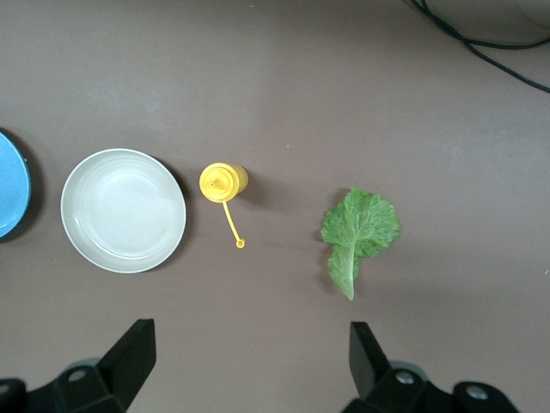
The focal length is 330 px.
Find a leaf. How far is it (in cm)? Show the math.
Location: (362, 225)
Opposite edges: (329, 271), (381, 198)
Size in the image = √((381 − 329)² + (271 − 198)²) = 90 px
Real size ≈ 14.3 cm
Depth = focal length × real size / size in the image = 330 × 14.3 / 90 = 52.4 cm
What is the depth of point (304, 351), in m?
0.575
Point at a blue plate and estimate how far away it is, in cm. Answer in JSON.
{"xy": [14, 171], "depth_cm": 52.2}
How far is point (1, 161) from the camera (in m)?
0.518
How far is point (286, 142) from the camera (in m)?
0.530
